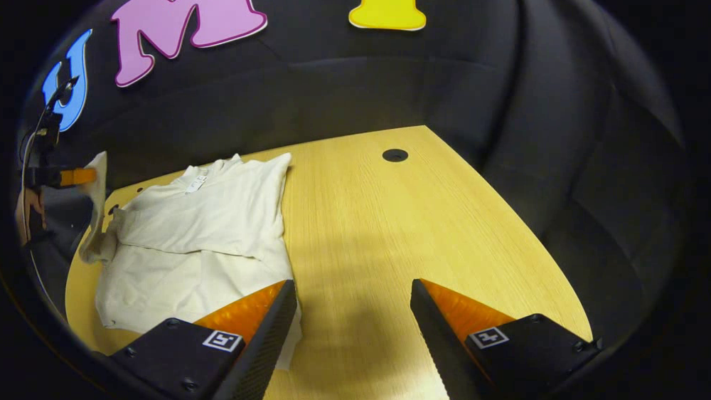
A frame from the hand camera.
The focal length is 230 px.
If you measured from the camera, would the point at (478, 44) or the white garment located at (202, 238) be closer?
white garment located at (202, 238)
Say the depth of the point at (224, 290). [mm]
237
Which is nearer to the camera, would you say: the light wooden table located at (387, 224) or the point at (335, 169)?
light wooden table located at (387, 224)
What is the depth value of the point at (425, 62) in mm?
411
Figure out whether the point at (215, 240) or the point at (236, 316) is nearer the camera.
point at (236, 316)
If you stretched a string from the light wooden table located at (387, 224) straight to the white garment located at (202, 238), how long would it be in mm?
292
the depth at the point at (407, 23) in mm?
320
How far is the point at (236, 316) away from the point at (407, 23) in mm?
555
